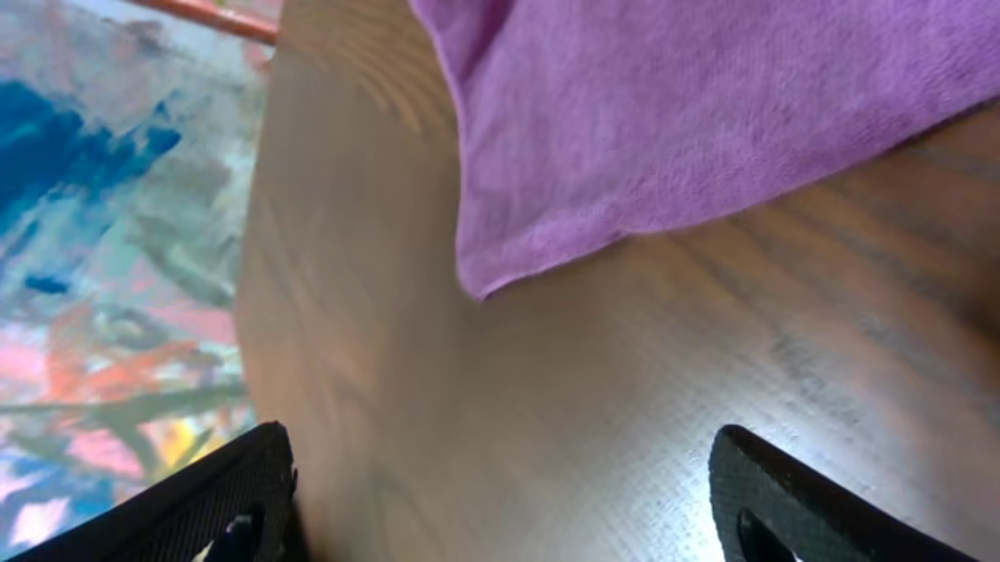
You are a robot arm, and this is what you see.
<question>Give the along-axis distance from the fingertip plane to the mauve cloth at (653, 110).</question>
<answer>about 4.3 inches</answer>
<question>I'm the arm. In my wrist camera, how far is the mauve cloth above or below where I'm pointing?</question>
<answer>2.0 inches up</answer>
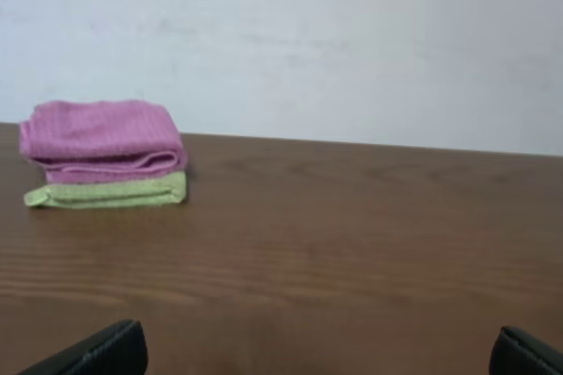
<question>Give the along-axis distance from the fingertip plane to the mauve cloth at (102, 141).</question>
<answer>about 12.5 inches</answer>
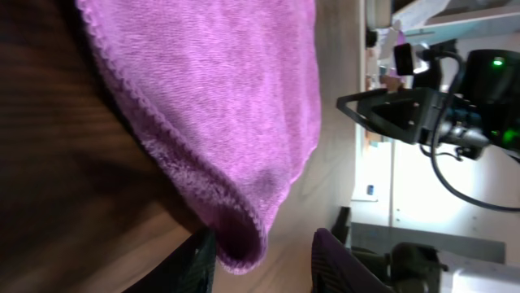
<question>Give the along-axis distance from the fingertip plane to the mauve cloth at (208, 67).</question>
<answer>about 2.3 inches</answer>
